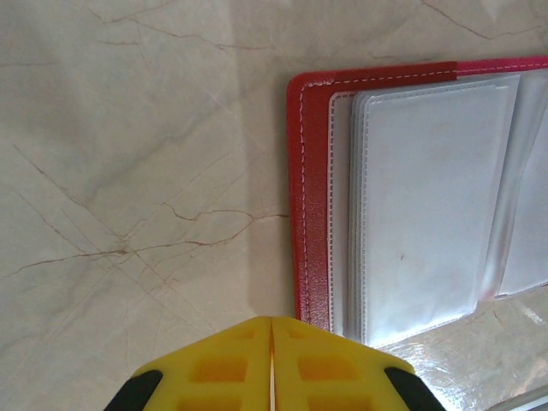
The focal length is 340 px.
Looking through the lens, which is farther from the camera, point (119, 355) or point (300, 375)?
point (119, 355)

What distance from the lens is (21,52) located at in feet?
0.244

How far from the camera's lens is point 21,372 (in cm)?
10.2

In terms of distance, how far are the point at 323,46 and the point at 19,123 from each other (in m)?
0.080

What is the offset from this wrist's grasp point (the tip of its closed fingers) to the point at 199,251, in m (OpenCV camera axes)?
(-0.023, -0.021, 0.013)

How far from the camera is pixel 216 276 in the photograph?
0.111 metres

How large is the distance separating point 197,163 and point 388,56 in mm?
66

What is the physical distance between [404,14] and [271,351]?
0.100 m

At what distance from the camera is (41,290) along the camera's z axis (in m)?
0.095

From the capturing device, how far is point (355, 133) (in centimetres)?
9.8

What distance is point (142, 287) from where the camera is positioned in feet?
0.342

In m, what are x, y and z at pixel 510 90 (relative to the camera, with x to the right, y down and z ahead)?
(0.080, -0.039, 0.111)

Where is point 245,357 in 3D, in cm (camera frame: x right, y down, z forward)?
(-0.5, 3.1, 6.9)

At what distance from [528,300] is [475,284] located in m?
0.063

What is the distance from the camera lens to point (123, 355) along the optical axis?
11.1 cm

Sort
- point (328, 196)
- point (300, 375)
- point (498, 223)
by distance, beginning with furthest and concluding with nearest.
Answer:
1. point (498, 223)
2. point (328, 196)
3. point (300, 375)

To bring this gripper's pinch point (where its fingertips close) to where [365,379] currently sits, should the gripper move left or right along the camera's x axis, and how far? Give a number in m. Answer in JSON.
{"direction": "right", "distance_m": 0.016}

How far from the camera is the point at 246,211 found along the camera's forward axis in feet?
0.347

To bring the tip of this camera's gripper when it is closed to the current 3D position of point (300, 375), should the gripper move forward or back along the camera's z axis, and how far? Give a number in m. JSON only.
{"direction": "back", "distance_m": 0.030}

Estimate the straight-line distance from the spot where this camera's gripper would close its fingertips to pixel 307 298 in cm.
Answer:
2.8

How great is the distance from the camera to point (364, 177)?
4.03 inches

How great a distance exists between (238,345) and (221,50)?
72 mm

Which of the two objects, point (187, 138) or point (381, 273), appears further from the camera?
point (381, 273)

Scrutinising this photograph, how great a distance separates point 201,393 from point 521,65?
139mm

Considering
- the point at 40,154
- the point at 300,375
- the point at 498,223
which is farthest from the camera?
the point at 498,223

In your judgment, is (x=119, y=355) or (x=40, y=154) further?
(x=119, y=355)

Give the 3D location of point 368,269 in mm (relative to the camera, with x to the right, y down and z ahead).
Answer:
(35, 22, 117)
